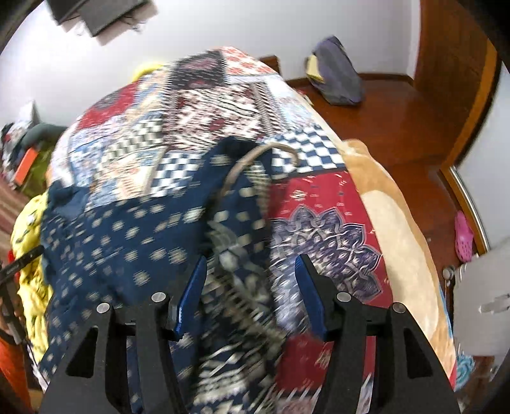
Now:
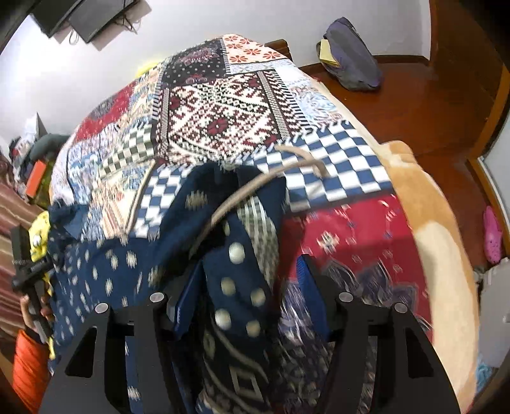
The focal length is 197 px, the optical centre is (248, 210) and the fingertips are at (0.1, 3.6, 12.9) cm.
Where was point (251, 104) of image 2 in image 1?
[244, 109]
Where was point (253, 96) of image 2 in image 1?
[247, 104]
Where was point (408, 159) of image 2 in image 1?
[361, 152]
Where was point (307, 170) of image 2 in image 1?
[285, 155]
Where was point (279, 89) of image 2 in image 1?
[268, 99]
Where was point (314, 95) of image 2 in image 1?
[296, 105]
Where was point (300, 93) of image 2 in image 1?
[285, 103]
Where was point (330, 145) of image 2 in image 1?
[303, 140]
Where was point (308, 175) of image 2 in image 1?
[286, 159]
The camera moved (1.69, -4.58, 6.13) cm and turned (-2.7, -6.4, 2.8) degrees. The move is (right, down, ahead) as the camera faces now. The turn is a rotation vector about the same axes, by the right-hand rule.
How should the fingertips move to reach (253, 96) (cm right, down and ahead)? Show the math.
In image 1: (247, 104)
Lens distortion: too large to triangulate
Estimated depth ≈ 27.6 cm
Right of the camera ≈ 0.8 cm
Down from the camera ≈ -18.0 cm
From the fingertips = (right, down, depth) - fingertips = (0.8, -18.0, 27.6) - (0.1, 3.6, 12.9) = (0.7, -21.6, 14.7) cm
If I closed now, would that point be between the fingertips? no
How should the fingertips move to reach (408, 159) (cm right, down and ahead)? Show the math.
In image 1: (361, 152)
Lens distortion: significant, but it mostly cancels in the depth
Without the rotation = (361, 152) rotated by (2.7, 6.4, -2.8) degrees = (391, 130)
Disparity in y = 130 - 159 = -29 px
Pixels from centre = 130 - 210 = -80 px
Depth = (focal length * move down - pixels from centre * move ahead) / disparity = (197 * (-4.58) - (-80) * 6.13) / (-29) = (-902.26 - (-490.4)) / (-29) = -411.86 / (-29) = 14.2 cm
Right of the camera ≈ 15.7 cm
Down from the camera ≈ -5.0 cm
From the fingertips = (right, down, depth) - fingertips = (15.7, -5.0, 14.2) - (0.1, 3.6, 12.9) = (15.6, -8.6, 1.3) cm
If I closed now, would that point be between the fingertips? no
